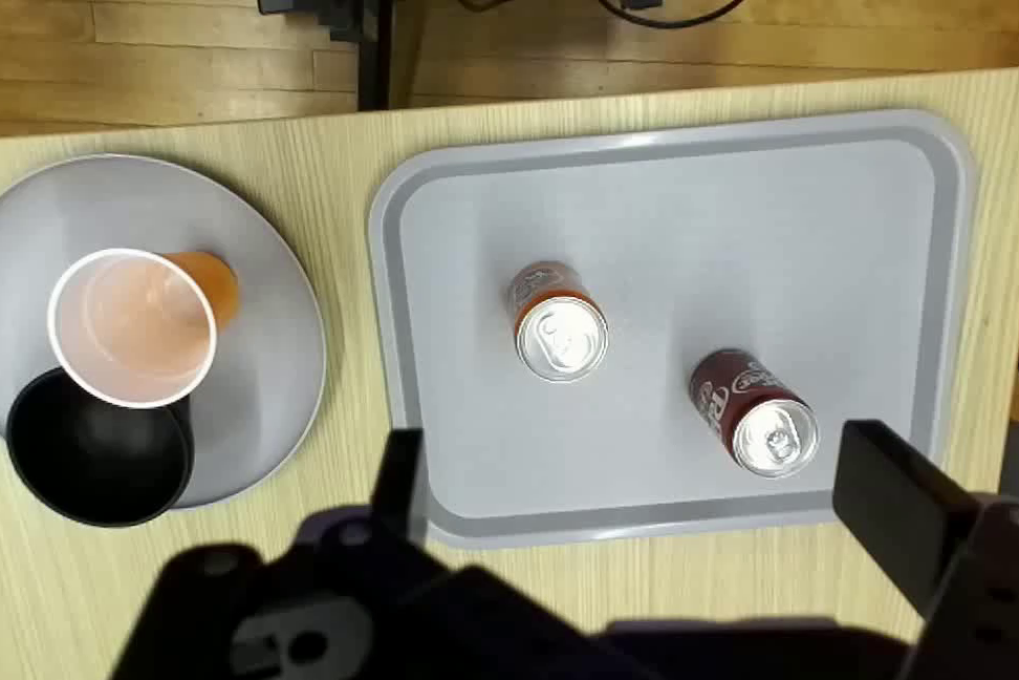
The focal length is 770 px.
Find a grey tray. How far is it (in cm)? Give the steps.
Pixel: (762, 237)
Edges: (384, 356), (960, 306)
Size in pixels = √((960 - 384)² + (356 - 306)²) = 578 px
True size ≈ 41.5 cm
Distance = focal length × true size / size in pixels = 770 × 41.5 / 578 = 55.3 cm
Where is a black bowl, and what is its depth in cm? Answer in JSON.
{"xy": [101, 454], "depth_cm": 54.4}
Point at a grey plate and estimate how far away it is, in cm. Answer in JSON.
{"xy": [101, 200], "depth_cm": 52.8}
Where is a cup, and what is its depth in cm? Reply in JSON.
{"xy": [143, 305], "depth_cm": 51.1}
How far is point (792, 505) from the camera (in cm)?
60.4
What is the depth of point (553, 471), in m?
0.599
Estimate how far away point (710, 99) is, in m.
0.514
